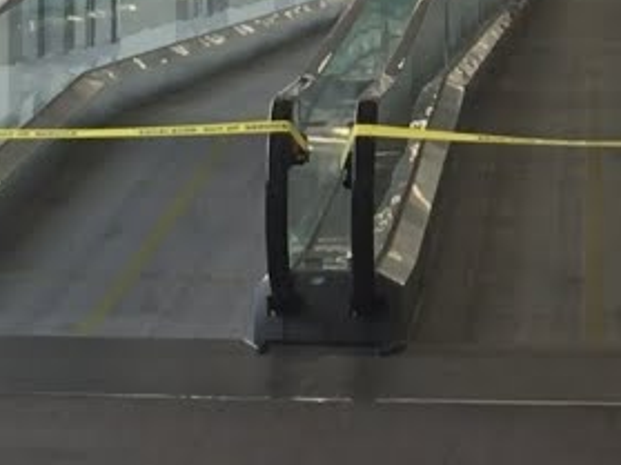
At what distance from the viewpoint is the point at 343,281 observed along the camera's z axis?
341 inches

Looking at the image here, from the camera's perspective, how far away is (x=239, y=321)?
9180 millimetres

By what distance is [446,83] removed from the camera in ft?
45.1

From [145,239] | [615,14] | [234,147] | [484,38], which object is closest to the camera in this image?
[145,239]

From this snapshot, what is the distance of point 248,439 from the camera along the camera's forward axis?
22.9 ft

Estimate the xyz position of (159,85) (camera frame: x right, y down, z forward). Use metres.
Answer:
(-1.19, -1.16, 14.68)

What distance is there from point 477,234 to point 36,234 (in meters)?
2.48

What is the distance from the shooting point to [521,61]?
59.4ft

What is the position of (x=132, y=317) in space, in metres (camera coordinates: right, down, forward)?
(-0.88, 0.42, 9.28)

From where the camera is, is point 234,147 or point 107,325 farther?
point 234,147

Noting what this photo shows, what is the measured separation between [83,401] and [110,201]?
3651mm

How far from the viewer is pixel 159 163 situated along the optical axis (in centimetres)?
1185

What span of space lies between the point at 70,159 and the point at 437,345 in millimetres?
3776

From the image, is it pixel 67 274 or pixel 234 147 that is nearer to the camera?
pixel 67 274

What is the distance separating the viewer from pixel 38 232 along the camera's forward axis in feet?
34.6

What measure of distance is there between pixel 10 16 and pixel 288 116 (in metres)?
3.14

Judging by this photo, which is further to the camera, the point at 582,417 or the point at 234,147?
the point at 234,147

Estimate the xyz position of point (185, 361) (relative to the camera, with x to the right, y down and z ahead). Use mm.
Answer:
(-552, 572, 8296)

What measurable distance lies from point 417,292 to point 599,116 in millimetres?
5280

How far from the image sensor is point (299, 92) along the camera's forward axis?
879 centimetres

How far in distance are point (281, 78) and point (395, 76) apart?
6.05m

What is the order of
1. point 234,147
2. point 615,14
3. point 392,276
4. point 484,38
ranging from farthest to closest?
1. point 615,14
2. point 484,38
3. point 234,147
4. point 392,276

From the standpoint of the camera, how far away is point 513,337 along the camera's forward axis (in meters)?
8.90
